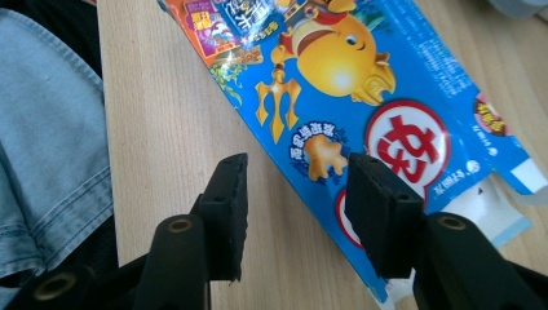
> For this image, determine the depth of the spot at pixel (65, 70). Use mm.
212
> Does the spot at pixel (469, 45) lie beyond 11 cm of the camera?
yes
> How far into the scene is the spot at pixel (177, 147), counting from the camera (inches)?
6.1
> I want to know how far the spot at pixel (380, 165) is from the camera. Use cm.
8.7
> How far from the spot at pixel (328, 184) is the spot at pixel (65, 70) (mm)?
218
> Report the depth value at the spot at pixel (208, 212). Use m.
0.070
